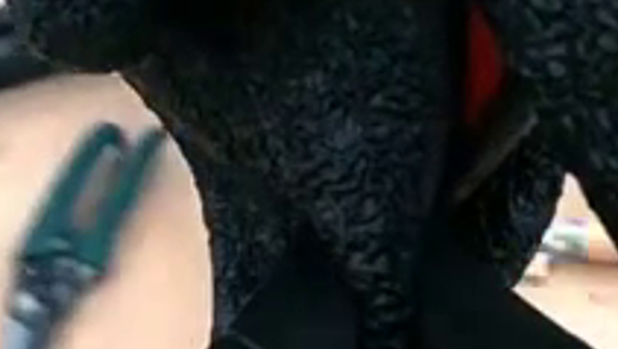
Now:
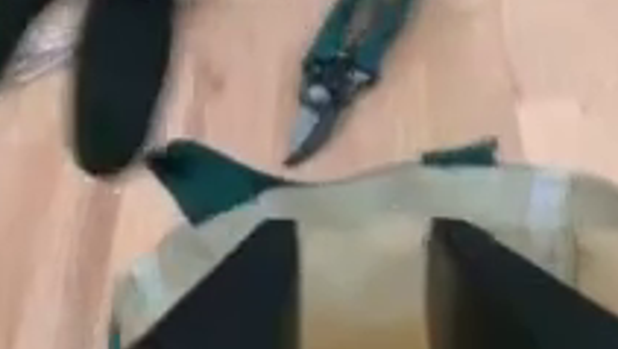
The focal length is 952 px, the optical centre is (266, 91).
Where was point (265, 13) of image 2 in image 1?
out of view
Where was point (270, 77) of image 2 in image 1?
out of view
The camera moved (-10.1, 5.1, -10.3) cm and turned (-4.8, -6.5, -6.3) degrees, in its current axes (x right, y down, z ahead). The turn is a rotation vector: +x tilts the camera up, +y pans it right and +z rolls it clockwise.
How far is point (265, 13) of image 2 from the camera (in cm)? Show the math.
In image 1: out of view, so can't triangulate
Depth by eye ≈ 66.3 cm
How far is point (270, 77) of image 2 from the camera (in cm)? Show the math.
In image 1: out of view, so can't triangulate
Depth by eye ≈ 61.2 cm
